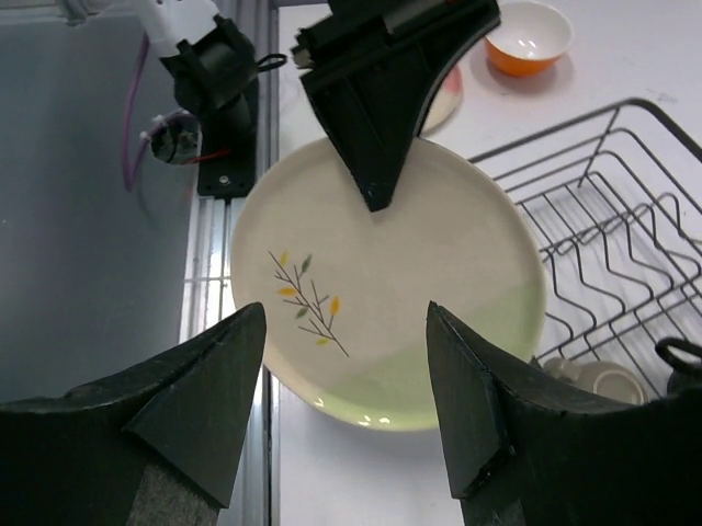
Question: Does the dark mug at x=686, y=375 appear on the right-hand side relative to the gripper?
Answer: Yep

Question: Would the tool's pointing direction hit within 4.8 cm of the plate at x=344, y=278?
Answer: Nope

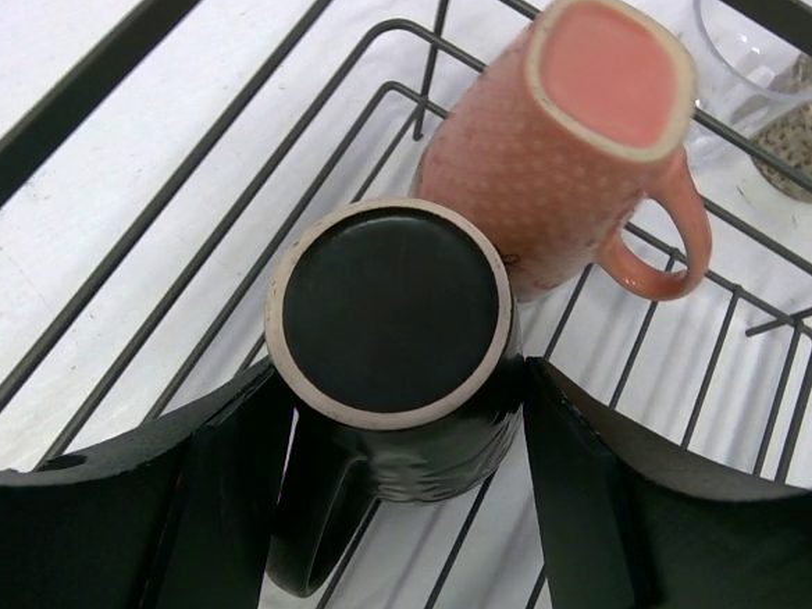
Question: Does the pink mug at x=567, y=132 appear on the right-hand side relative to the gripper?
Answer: Yep

